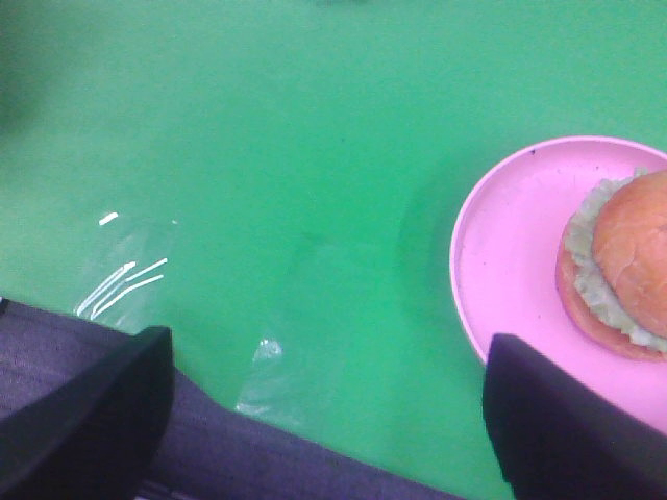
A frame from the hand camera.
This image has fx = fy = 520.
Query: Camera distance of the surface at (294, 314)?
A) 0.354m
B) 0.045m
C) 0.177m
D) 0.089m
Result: A) 0.354m
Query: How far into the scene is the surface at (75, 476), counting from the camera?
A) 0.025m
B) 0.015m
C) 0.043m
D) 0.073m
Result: D) 0.073m
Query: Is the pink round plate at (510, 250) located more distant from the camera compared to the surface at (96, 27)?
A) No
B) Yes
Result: A) No
